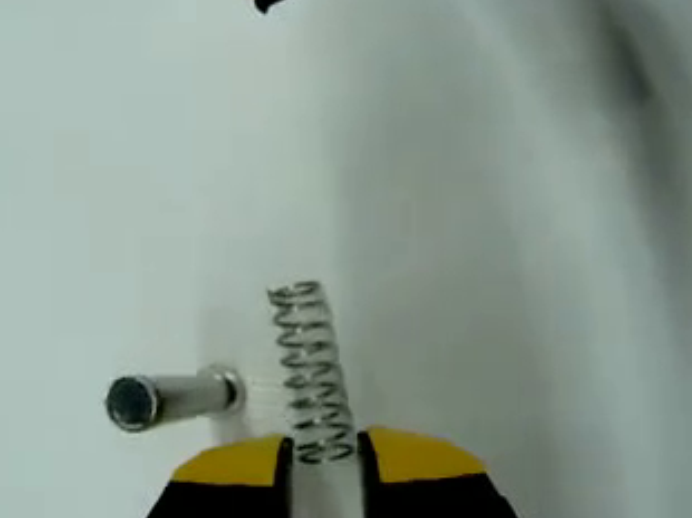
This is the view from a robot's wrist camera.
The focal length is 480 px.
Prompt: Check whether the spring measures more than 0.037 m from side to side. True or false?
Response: False

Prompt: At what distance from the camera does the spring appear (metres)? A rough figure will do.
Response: 0.13

